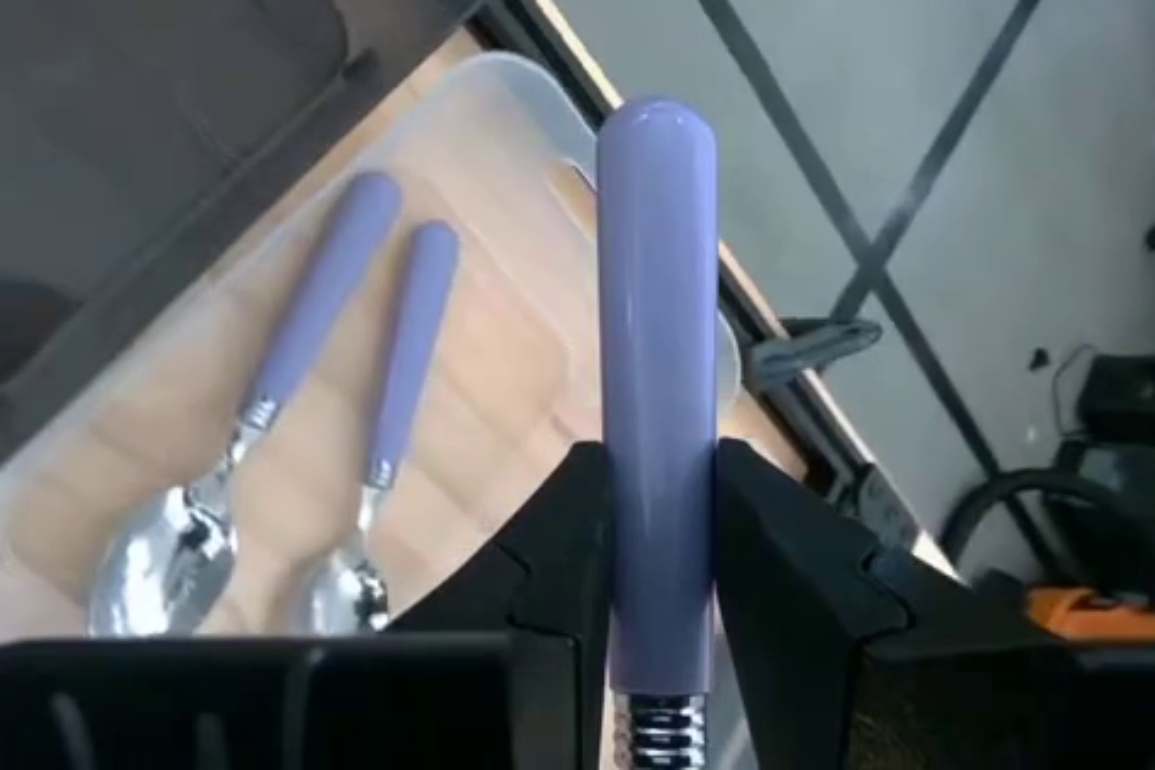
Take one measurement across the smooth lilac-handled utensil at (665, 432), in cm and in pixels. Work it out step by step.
True size ≈ 1.4 cm
Opposite edges: (605, 434), (715, 431)
Size in the image = √((715 − 605)² + (434 − 431)²) = 110 px
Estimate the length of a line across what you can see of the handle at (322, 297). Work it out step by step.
True size ≈ 8.8 cm
Opposite edges: (266, 411), (383, 176)
Size in the image = √((383 − 266)² + (411 − 176)²) = 263 px
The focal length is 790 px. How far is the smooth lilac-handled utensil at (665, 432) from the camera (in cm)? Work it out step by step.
Distance = focal length × true size / size in the image = 790 × 1.4 / 110 = 10.1 cm
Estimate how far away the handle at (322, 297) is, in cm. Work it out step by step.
Distance = focal length × true size / size in the image = 790 × 8.8 / 263 = 26.4 cm
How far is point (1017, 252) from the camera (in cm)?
228.5
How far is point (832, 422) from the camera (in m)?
0.391
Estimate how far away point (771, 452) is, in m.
0.388
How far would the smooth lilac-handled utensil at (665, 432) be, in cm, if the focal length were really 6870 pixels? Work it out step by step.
Distance = focal length × true size / size in the image = 6870 × 1.4 / 110 = 87.4 cm
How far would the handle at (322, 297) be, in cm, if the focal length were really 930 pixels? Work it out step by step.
Distance = focal length × true size / size in the image = 930 × 8.8 / 263 = 31.1 cm
